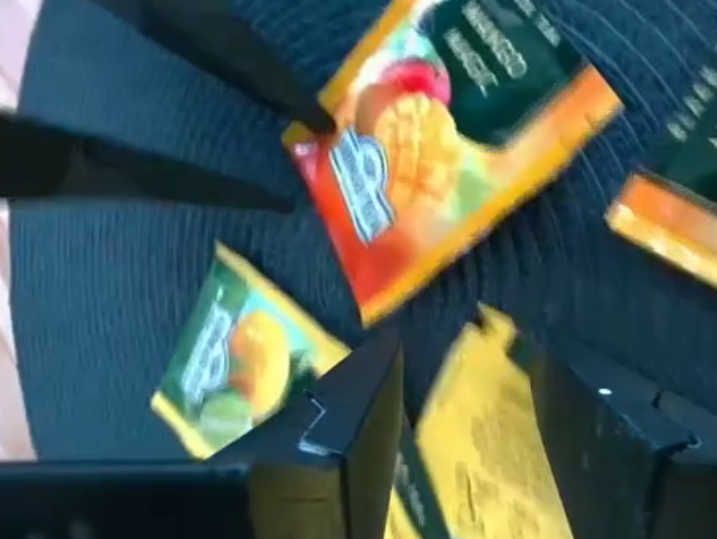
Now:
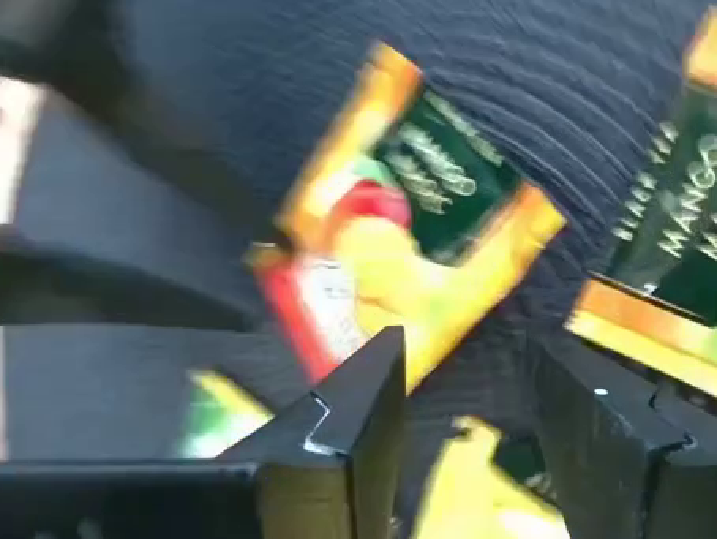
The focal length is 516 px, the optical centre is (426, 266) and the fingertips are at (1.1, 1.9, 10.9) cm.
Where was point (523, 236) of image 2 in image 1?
[576, 121]
